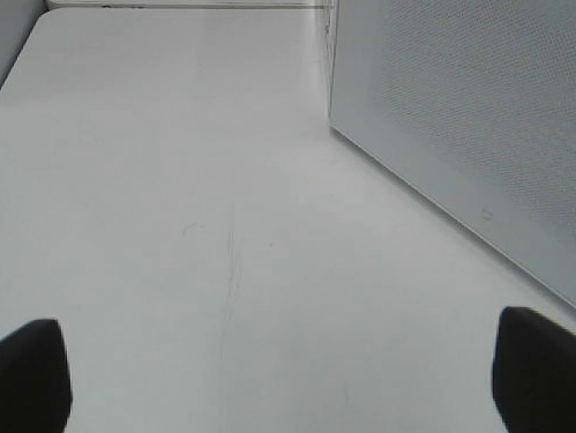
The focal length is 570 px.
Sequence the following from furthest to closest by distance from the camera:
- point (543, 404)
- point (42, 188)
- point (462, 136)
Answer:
point (42, 188), point (462, 136), point (543, 404)

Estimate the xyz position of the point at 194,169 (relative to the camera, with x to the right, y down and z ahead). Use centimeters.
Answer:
(-8.4, -4.2, 50.9)

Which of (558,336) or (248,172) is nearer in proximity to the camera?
(558,336)

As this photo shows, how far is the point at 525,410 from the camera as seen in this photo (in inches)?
4.29

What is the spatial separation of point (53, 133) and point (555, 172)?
0.433 m

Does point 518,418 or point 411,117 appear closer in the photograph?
point 518,418

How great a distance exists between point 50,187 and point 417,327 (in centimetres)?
32.6

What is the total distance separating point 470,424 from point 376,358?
0.069m

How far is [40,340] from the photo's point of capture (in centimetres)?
10.7

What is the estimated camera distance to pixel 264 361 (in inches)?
15.09

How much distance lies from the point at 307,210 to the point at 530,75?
7.97 inches

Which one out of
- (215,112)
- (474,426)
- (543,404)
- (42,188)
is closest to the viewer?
(543,404)

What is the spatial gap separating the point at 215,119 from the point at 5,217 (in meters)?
0.205

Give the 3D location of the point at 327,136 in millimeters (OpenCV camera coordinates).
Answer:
(37, -75, 537)

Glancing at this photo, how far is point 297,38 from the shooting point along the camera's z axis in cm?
64.9

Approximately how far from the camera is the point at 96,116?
0.560 m

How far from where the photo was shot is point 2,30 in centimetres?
60.7

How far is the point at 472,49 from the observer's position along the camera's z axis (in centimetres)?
36.1

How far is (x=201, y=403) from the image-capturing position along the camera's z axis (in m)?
0.363

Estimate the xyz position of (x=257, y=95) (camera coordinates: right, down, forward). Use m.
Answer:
(-0.031, -0.124, 0.580)

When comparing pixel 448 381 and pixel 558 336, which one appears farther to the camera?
pixel 448 381

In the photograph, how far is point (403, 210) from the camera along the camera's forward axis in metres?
0.475

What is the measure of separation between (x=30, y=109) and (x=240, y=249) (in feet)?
0.922
